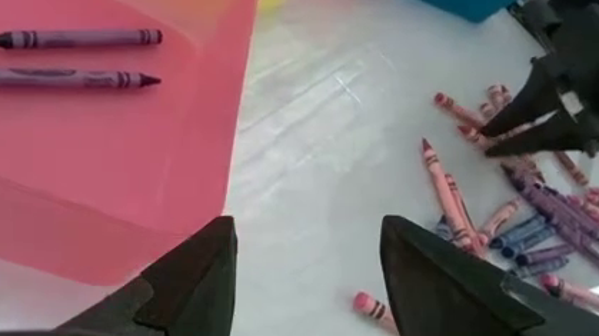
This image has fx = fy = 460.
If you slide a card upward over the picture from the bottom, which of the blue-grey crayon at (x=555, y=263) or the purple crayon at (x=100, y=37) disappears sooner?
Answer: The blue-grey crayon
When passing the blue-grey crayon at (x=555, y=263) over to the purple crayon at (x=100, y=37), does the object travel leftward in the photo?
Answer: Yes
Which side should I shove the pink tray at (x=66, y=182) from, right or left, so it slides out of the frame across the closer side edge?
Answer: Right
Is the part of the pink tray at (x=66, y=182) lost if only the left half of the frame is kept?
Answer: No
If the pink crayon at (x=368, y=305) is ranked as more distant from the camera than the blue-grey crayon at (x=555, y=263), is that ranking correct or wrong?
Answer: Wrong
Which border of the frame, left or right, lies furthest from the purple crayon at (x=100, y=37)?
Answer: Right
